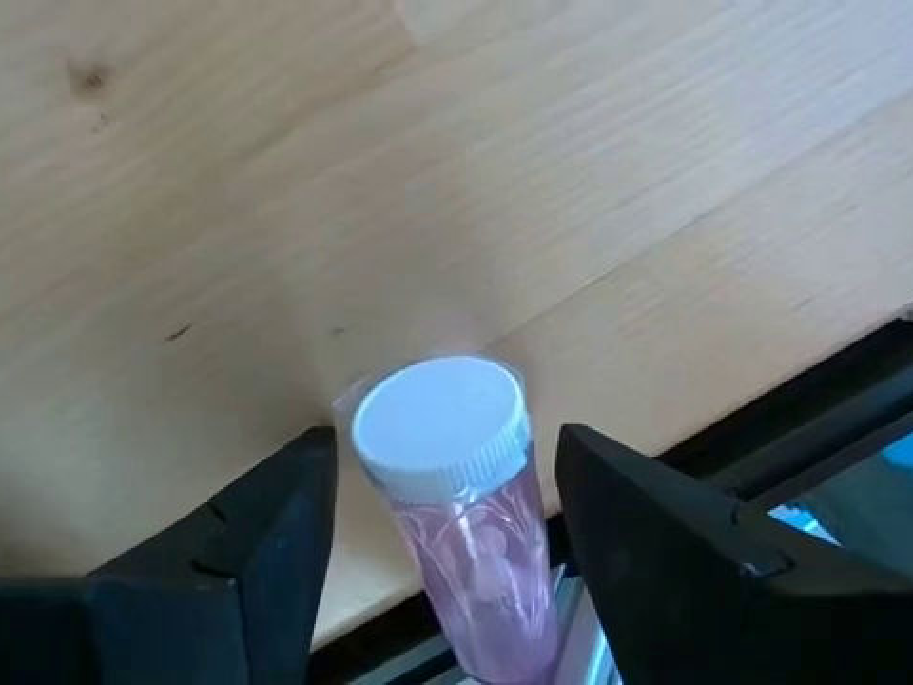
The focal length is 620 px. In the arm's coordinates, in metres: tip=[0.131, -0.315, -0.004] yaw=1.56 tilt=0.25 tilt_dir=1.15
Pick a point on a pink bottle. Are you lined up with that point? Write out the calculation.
Pink bottle: pixel (485, 560)
Going straight down, the gripper lands at: (437, 455)
Gap right in the picture ≈ 0.006 m
Gap up in the picture ≈ -0.017 m
Picture right, in the arm's axes = (cos(yaw), sin(yaw)) = (cos(1.56), sin(1.56)) = (0.011, 1.000)
Picture up, in the arm's axes = (-sin(yaw), cos(yaw)) = (-1.000, 0.011)
Move = gap right × picture right + gap up × picture up = 0.006 × (0.011, 1.000) + (-0.017) × (-1.000, 0.011) = (0.017, 0.006) m
New position = tip + move = (0.131, -0.315) + (0.017, 0.006) = (0.148, -0.309) m
Length of the move = √(0.017² + 0.006²) = 0.018 m
Lined up (within 0.02 m)? 0.018 < 0.02, so yes
